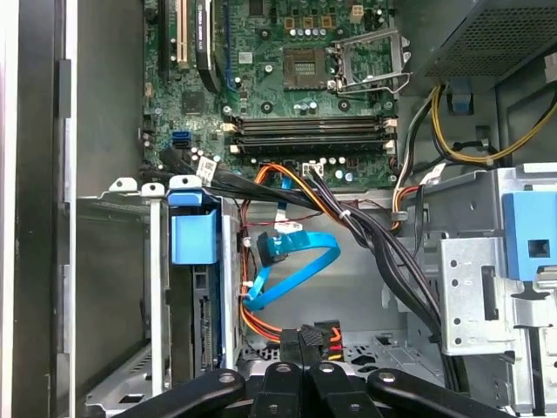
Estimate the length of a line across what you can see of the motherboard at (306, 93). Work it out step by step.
Real size ≈ 24.2 cm
Endpoints: (144, 90), (395, 95)
Size in the image = sqrt((395 - 144)^2 + (95 - 90)^2) = 251 px
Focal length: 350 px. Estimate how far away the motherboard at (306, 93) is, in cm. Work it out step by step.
Distance from the camera = focal length * real size / size in the image = 350 * 24.2 / 251 = 33.7 cm
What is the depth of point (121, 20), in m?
0.289
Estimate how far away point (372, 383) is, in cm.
10.6
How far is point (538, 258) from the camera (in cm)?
17.3
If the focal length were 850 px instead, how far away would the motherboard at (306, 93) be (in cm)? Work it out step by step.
Distance from the camera = focal length * real size / size in the image = 850 * 24.2 / 251 = 82.0 cm
